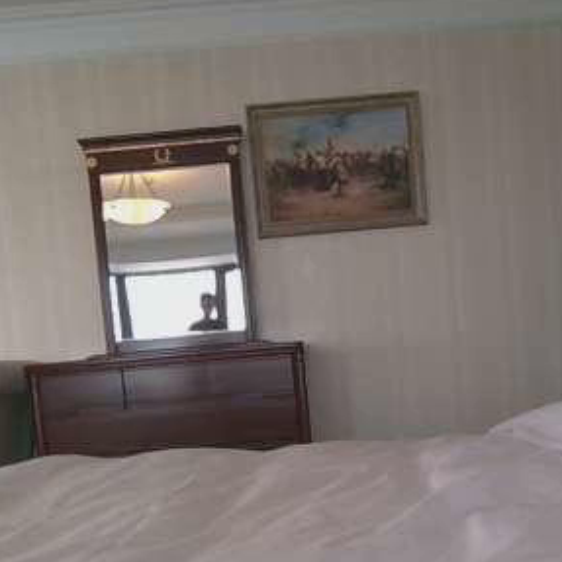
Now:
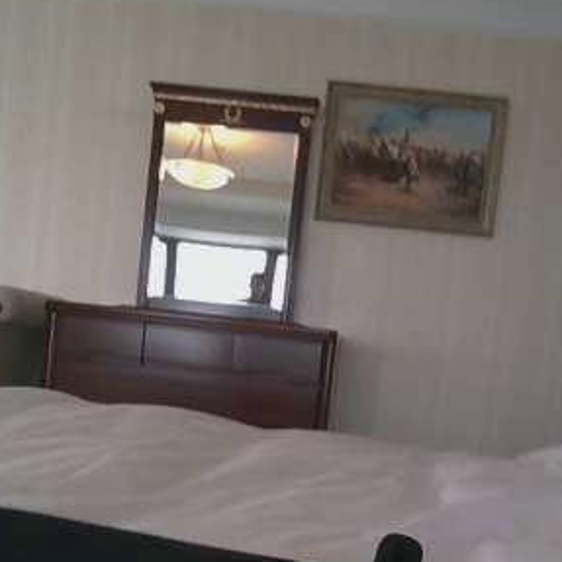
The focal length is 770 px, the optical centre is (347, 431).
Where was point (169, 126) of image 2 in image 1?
[104, 177]
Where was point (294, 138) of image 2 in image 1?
[225, 166]
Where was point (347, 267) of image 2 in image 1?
[298, 278]
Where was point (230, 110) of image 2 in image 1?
[159, 152]
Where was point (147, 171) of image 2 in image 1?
[92, 225]
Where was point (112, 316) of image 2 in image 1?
[88, 369]
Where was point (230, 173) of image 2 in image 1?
[166, 204]
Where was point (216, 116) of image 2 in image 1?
[147, 161]
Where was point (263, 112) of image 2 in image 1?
[190, 148]
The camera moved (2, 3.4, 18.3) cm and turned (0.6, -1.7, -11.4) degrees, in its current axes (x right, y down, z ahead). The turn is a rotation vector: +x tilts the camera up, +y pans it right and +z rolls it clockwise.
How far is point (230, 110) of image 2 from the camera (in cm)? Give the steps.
Same point in image 1: (159, 152)
Lens distortion: small
Corrected for the turn = (159, 152) rotated by (-0.6, 1.7, 11.4) degrees = (241, 134)
Parallax in y = 134 − 110 = 24 px
Pixels from centre = 134 − 431 = -297 px
Depth = (focal length × move down − pixels from centre × move ahead) / parallax = (770 × 3.4 − (-297) × 18.3) / 24 = (2618 − (-5435.1)) / 24 = 8053.1 / 24 = 335.5 cm
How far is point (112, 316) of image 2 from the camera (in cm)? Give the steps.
Same point in image 1: (88, 369)
Lens distortion: small
Corrected for the turn = (88, 369) rotated by (-0.6, 1.7, 11.4) degrees = (130, 330)
Parallax in x = 130 − 112 = 18 px
Pixels from centre = 130 − 347 = -217 px
Depth = (focal length × move right − pixels from centre × move ahead) / parallax = (770 × 2 − (-217) × 18.3) / 18 = (1540 − (-3971.1)) / 18 = 5511.1 / 18 = 306.2 cm
